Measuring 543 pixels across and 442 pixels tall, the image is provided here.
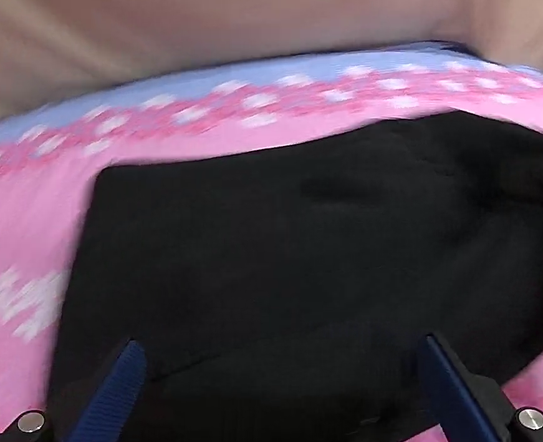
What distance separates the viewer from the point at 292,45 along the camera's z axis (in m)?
0.56

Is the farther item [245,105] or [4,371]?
[245,105]

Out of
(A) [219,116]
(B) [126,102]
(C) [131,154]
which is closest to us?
(C) [131,154]

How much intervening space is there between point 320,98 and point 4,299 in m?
0.42

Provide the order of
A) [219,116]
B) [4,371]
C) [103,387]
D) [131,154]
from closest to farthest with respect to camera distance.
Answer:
1. [103,387]
2. [4,371]
3. [131,154]
4. [219,116]

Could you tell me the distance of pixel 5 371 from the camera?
198 millimetres

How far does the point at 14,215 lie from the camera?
328 mm

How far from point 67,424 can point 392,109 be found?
0.48m

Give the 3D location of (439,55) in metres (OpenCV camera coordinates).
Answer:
(0.306, -0.308, 0.614)

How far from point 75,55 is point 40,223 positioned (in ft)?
1.03

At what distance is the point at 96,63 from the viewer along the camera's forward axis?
512mm

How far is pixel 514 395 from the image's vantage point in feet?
0.57

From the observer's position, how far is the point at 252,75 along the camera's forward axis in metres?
0.55

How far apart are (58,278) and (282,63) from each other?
1.538 ft

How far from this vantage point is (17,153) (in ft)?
1.42

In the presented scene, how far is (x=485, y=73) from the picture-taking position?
573 mm

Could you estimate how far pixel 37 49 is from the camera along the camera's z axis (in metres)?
0.46

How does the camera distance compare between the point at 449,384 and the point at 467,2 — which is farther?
the point at 467,2

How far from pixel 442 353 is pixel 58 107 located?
64.0 centimetres

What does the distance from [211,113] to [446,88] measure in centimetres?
35.1

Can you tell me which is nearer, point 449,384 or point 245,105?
point 449,384

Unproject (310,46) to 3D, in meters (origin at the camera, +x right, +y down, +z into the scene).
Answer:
(0.061, -0.280, 0.570)

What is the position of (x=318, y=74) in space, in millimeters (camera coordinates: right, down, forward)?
(69, -220, 544)
